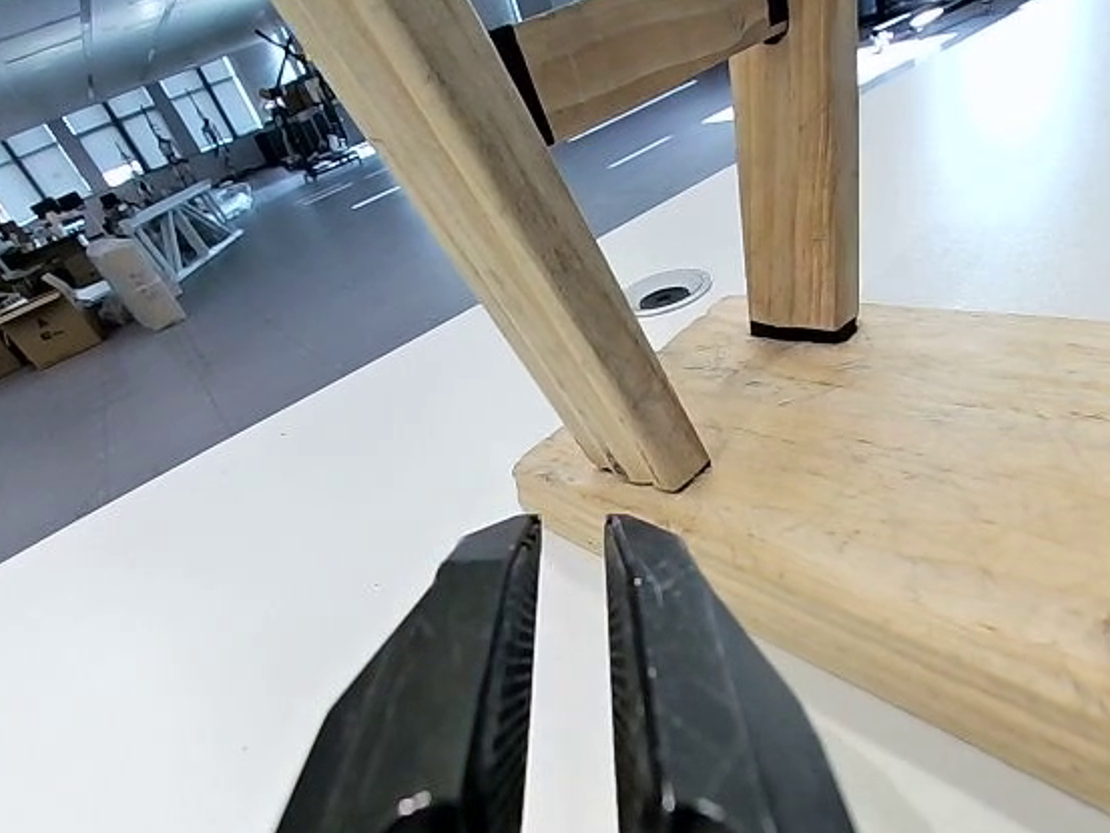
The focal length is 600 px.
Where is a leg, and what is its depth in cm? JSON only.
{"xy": [414, 69], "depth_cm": 11.8}
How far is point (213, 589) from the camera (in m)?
0.26
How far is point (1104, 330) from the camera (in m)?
0.17
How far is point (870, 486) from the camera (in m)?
0.15
